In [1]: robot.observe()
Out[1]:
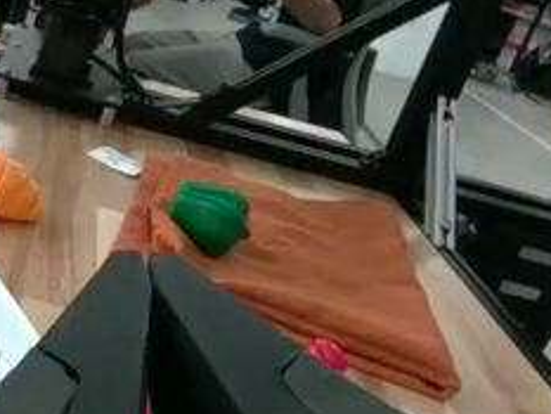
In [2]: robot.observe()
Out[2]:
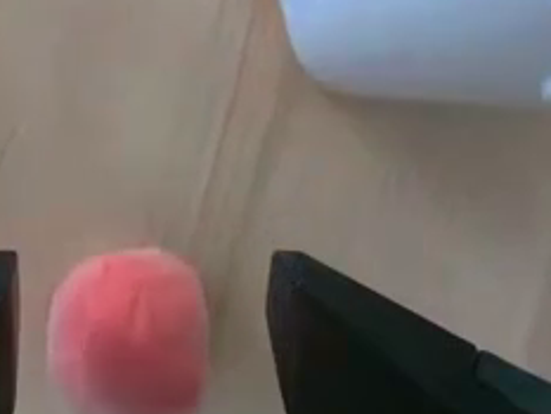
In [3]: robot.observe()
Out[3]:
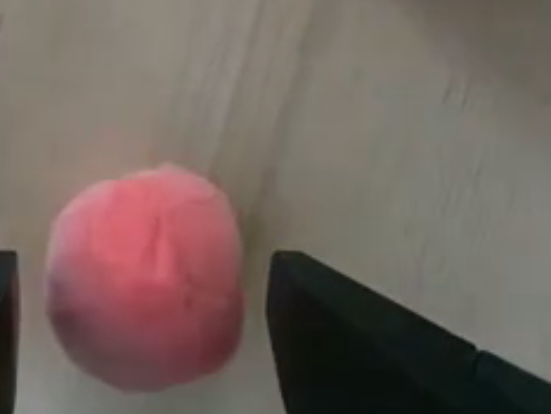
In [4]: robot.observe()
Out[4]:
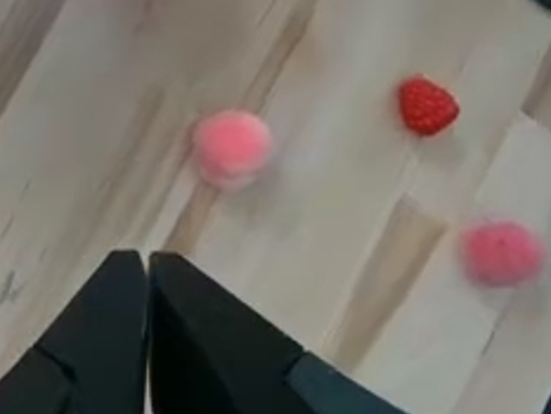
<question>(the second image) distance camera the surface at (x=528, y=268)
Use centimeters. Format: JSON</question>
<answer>{"result_cm": 18.2}</answer>
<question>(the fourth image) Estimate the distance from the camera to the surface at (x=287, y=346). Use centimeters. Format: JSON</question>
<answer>{"result_cm": 7.9}</answer>
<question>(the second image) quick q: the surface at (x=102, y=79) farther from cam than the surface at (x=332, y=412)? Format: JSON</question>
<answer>{"result": true}</answer>
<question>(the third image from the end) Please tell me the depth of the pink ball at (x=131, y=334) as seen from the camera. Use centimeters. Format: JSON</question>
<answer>{"result_cm": 13.4}</answer>
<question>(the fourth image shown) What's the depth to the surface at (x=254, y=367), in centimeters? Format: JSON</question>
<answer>{"result_cm": 7.3}</answer>
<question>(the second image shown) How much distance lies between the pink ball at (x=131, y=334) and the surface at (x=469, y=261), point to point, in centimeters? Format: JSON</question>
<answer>{"result_cm": 7.9}</answer>
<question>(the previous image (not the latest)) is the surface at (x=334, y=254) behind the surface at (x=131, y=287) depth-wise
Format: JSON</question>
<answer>{"result": true}</answer>
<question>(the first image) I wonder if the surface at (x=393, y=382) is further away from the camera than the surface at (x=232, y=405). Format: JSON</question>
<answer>{"result": true}</answer>
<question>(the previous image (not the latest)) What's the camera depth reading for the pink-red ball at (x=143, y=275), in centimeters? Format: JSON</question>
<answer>{"result_cm": 10.7}</answer>
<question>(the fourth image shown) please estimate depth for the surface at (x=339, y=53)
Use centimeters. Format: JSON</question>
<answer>{"result_cm": 36.2}</answer>
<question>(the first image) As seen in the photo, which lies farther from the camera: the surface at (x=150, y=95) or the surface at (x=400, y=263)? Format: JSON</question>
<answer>{"result": "surface at (x=150, y=95)"}</answer>
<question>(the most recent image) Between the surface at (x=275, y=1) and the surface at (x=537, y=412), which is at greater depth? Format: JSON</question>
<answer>{"result": "surface at (x=537, y=412)"}</answer>
